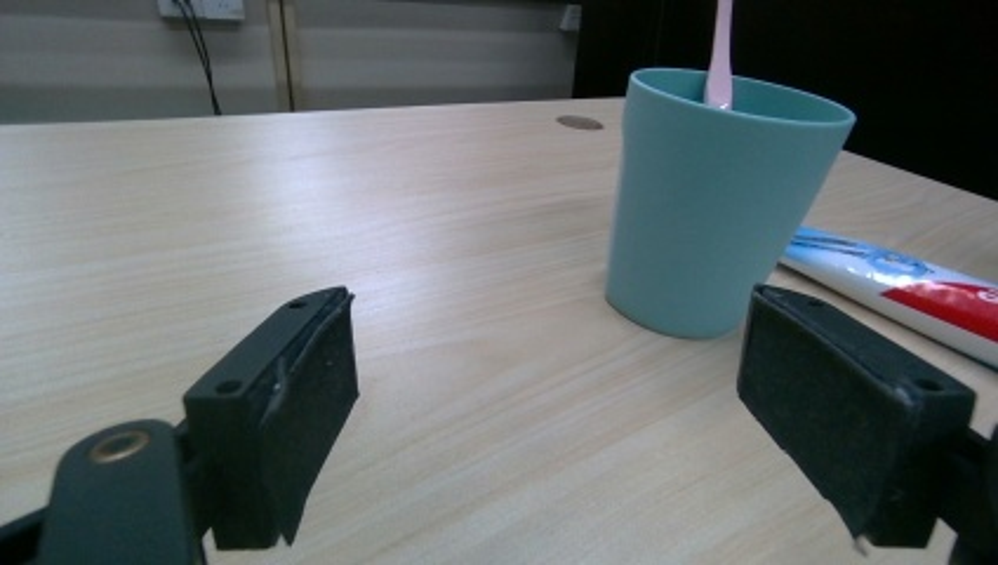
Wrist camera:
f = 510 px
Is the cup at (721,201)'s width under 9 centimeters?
Yes.
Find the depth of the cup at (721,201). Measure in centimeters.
The range from the camera to the cup at (721,201) is 18.9 centimeters.
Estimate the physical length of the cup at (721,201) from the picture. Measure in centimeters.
The span of the cup at (721,201) along its longest direction is 12.2 centimeters.
